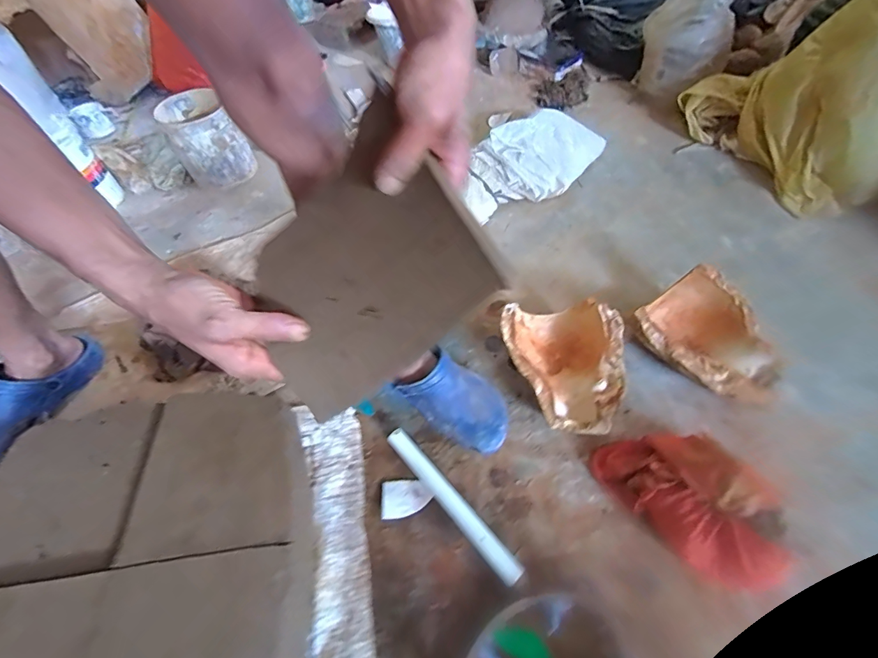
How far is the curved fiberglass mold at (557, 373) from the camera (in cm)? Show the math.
Edges: (589, 298), (589, 435)
Actual span ≈ 23.1 cm
Span in pixels = 435 − 298 = 137 px
Focal length ≈ 400 px
Distance from the camera = focal length × actual span ÷ span in pixels = 400 × 23.1 ÷ 137 = 67.4 cm
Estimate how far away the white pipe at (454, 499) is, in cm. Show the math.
Edges: (391, 432), (518, 580)
Actual span ≈ 28.9 cm
Span in pixels = √((518 − 391)² + (580 − 432)²) = 195 px
Distance from the camera = focal length × actual span ÷ span in pixels = 400 × 28.9 ÷ 195 = 59.3 cm
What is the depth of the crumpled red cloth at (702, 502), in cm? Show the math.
Edges: (620, 439), (778, 584)
Actual span ≈ 28.1 cm
Span in pixels = √((778 − 620)² + (584 − 439)²) = 214 px
Distance from the camera = focal length × actual span ÷ span in pixels = 400 × 28.1 ÷ 214 = 52.5 cm
